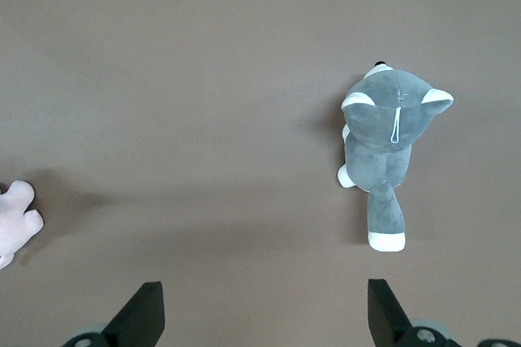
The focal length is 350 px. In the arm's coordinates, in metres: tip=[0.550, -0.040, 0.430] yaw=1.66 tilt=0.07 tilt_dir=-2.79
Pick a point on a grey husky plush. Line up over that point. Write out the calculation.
Grey husky plush: pixel (389, 107)
Spot straight below the gripper: (285, 181)
Offset right in the picture ≈ 0.135 m
Offset up in the picture ≈ 0.109 m
Picture right, in the arm's axes = (cos(yaw), sin(yaw)) = (cos(1.66), sin(1.66)) = (-0.089, 0.996)
Picture up, in the arm's axes = (-sin(yaw), cos(yaw)) = (-0.996, -0.089)
Move = offset right × picture right + offset up × picture up = 0.135 × (-0.089, 0.996) + 0.109 × (-0.996, -0.089) = (-0.121, 0.125) m
New position = tip + move = (0.550, -0.040) + (-0.121, 0.125) = (0.429, 0.085) m
Distance to move = √((-0.121)² + 0.125²) = 0.174 m
Lined up already (within 0.02 m)? 0.174 ≥ 0.02, so no
